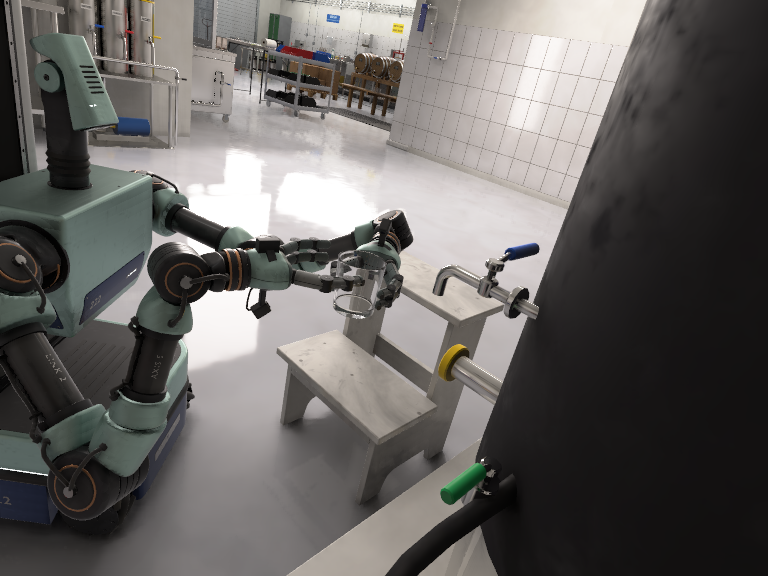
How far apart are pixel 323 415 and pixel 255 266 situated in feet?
2.88

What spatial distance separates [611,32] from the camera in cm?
452.9

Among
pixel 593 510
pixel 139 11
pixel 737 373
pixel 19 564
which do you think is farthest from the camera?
pixel 139 11

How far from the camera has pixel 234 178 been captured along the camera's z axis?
3568 mm

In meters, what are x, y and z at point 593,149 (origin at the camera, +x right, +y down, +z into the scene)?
(0.210, -0.139, 0.474)

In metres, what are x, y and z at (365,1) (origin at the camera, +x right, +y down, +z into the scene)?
(-0.507, -7.856, 12.985)

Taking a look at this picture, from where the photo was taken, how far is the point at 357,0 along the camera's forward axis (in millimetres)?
13179

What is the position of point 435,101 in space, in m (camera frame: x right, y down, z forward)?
(0.657, -2.381, 6.046)

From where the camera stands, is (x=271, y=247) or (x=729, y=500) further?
(x=271, y=247)

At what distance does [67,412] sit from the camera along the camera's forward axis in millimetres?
651

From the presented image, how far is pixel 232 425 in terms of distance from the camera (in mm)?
1315

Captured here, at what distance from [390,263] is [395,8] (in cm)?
1347.9

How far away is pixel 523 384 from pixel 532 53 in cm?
546.5

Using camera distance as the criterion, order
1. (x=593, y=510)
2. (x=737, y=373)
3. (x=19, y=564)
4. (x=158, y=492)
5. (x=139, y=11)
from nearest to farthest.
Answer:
(x=737, y=373) → (x=593, y=510) → (x=19, y=564) → (x=158, y=492) → (x=139, y=11)

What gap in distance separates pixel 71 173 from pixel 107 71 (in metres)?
3.51

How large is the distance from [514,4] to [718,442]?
5902 millimetres

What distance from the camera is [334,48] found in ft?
46.30

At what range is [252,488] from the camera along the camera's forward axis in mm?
1144

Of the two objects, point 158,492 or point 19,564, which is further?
point 158,492

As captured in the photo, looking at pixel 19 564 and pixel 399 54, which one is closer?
pixel 19 564

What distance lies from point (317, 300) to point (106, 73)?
278.5 cm

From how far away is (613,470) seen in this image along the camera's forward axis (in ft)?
1.22

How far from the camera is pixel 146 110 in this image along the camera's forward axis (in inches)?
164.86
